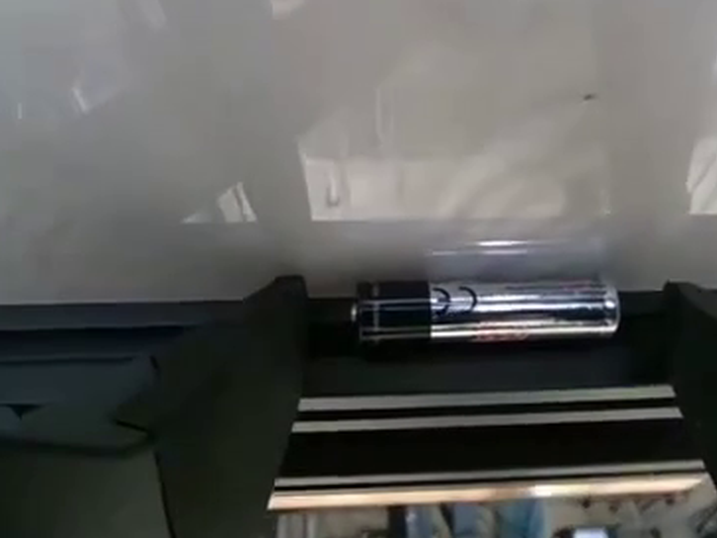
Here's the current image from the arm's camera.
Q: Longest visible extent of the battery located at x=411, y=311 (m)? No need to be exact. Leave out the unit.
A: 0.04
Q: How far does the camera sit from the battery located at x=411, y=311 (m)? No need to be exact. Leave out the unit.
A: 0.10
